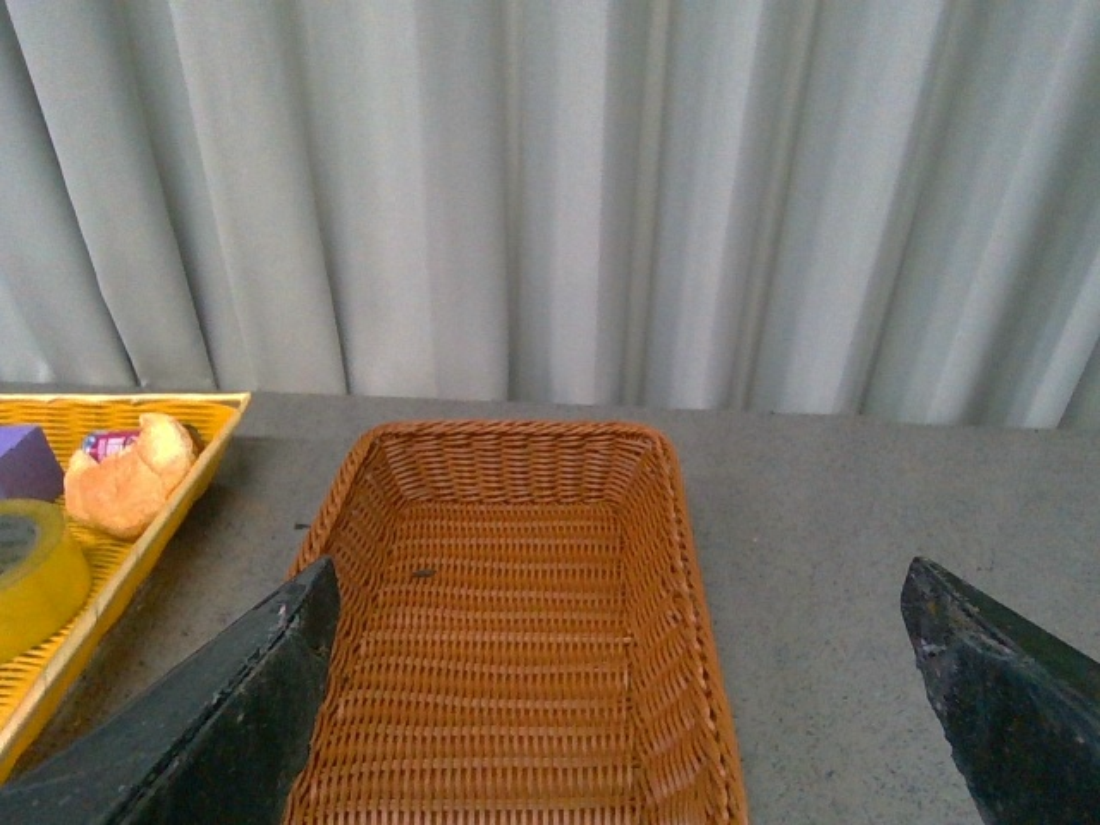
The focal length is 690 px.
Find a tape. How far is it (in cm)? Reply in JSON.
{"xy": [43, 566], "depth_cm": 42.7}
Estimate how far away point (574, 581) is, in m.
0.472
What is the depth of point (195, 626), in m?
0.453
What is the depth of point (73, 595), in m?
0.451
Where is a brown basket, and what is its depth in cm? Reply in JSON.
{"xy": [525, 674], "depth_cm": 40.6}
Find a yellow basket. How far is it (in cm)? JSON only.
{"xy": [36, 679], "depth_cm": 33.9}
